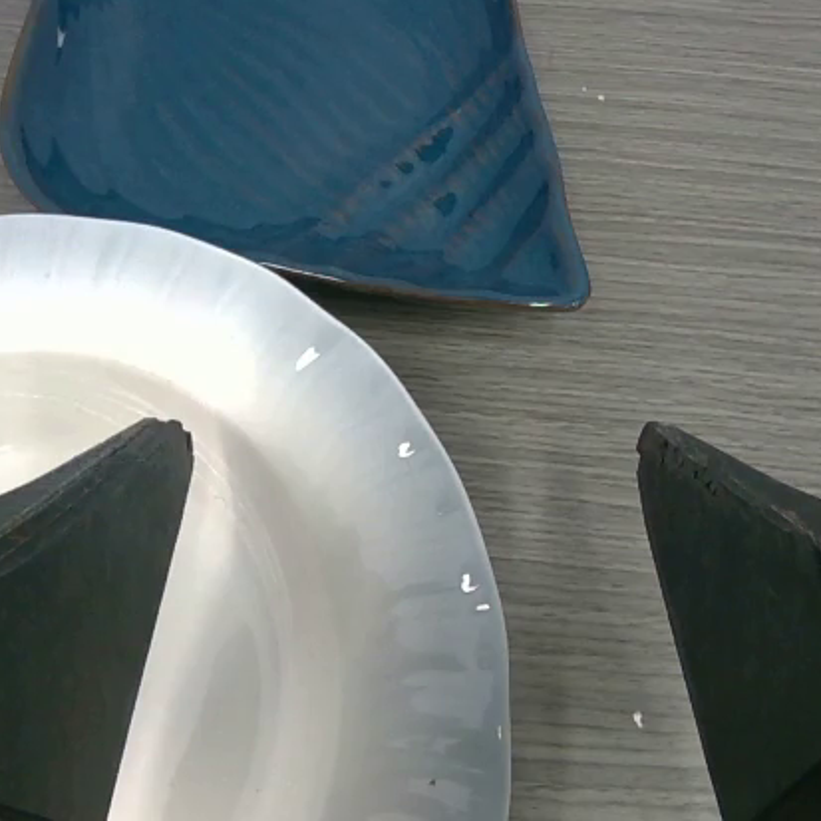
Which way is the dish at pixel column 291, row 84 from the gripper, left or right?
left
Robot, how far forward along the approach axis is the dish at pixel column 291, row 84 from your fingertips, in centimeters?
14.1
